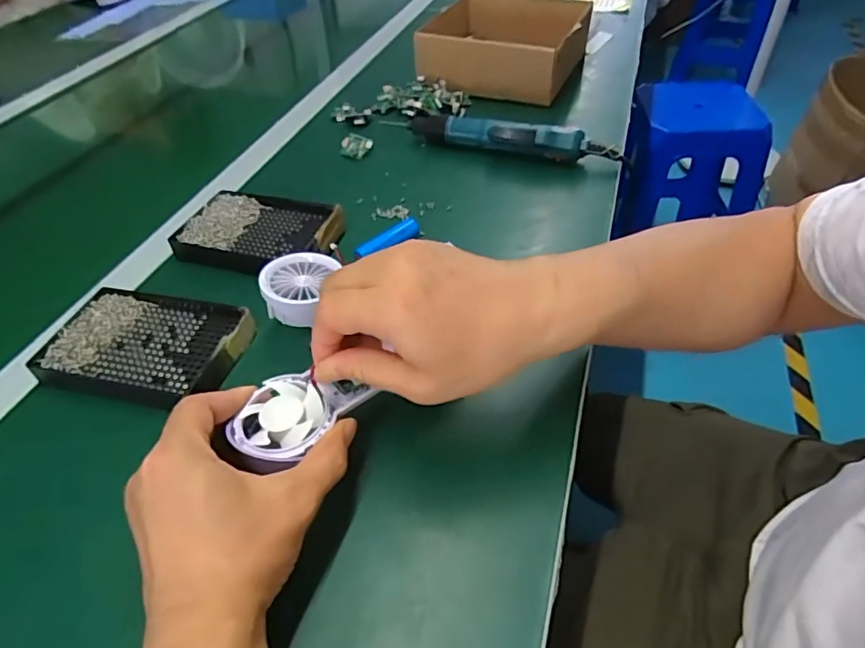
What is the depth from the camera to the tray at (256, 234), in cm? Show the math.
Edge pixels: (187, 220), (339, 242)
Actual size parallel to the image plane ≈ 14.5 cm
Size in the image = √((339 - 187)² + (242 - 220)²) = 154 px
Focal length ≈ 540 px
Depth = focal length · actual size / size in the image = 540 · 14.5 / 154 = 50.8 cm
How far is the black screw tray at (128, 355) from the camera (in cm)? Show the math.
Edge pixels: (29, 367), (254, 321)
Actual size parallel to the image plane ≈ 17.5 cm
Size in the image = √((254 - 29)² + (367 - 321)²) = 230 px
Depth = focal length · actual size / size in the image = 540 · 17.5 / 230 = 41.1 cm
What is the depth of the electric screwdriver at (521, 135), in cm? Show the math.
Edge pixels: (384, 123), (613, 148)
Actual size parallel to the image plane ≈ 26.0 cm
Size in the image = √((613 - 384)² + (148 - 123)²) = 230 px
Depth = focal length · actual size / size in the image = 540 · 26.0 / 230 = 61.0 cm
